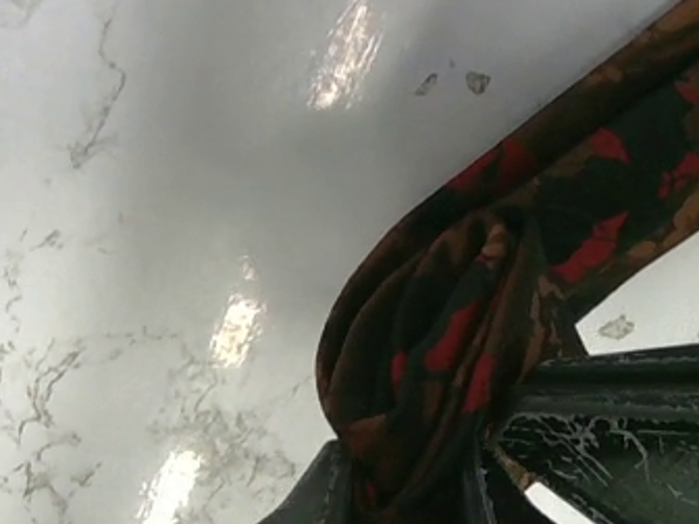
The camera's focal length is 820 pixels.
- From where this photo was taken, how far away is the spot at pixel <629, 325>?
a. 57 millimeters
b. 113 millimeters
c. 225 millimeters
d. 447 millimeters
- c
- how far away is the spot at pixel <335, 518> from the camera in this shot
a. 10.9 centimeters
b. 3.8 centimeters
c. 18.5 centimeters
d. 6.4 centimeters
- a
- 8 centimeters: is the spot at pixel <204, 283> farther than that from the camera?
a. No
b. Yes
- b
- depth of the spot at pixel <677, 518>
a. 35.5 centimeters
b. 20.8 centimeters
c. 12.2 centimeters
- c
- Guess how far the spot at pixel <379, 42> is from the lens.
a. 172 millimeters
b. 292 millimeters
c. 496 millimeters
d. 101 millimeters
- a
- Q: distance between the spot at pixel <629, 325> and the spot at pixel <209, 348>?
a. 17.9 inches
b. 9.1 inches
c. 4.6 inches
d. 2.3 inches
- c
